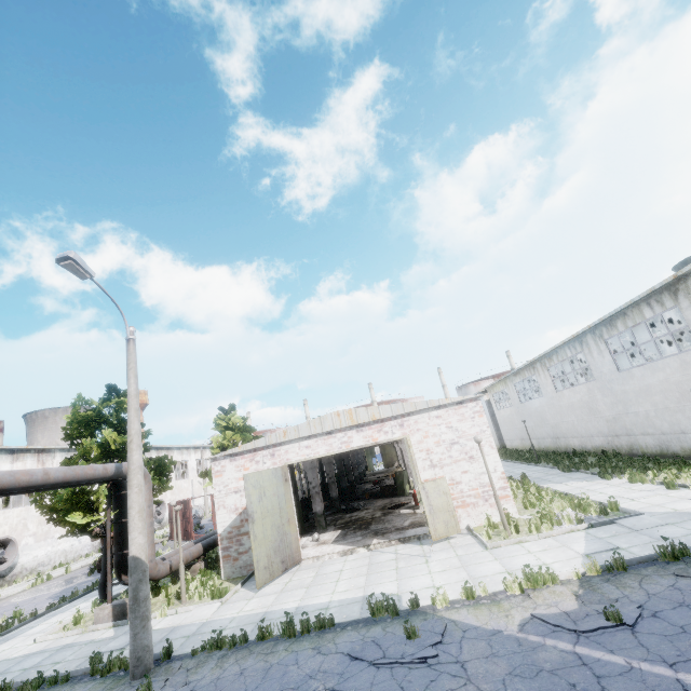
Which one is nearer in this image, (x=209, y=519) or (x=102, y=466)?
(x=102, y=466)

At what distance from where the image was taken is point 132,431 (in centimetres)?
975

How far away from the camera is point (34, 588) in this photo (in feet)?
73.6

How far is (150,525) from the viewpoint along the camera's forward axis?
1378 centimetres

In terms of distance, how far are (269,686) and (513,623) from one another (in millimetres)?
4925

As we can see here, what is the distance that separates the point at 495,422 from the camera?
153 ft

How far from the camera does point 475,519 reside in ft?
46.2

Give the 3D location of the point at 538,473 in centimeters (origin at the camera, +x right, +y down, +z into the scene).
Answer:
(1268, 842, 2273)

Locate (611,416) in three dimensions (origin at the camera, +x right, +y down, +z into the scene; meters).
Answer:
(16.90, 4.49, 21.94)

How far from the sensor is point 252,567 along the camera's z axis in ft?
47.9

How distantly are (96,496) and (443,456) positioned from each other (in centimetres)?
1432

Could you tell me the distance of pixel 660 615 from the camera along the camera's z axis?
6.12 metres

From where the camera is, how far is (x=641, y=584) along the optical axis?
23.7ft

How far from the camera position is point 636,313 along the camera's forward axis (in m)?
18.0

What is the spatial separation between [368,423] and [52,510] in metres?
13.5

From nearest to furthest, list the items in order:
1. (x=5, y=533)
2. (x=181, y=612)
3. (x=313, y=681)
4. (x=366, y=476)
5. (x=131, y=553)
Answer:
(x=313, y=681) < (x=131, y=553) < (x=181, y=612) < (x=5, y=533) < (x=366, y=476)

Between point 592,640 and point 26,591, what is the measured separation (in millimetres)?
31593

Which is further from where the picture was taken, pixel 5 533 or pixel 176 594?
pixel 5 533

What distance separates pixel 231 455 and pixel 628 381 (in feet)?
72.1

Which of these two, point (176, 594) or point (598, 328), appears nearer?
point (176, 594)

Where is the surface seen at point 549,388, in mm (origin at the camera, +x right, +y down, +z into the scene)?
(17083, 3580, 29000)

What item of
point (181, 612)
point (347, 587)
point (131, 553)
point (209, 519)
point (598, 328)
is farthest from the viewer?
point (209, 519)

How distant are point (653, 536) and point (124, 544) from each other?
702 inches
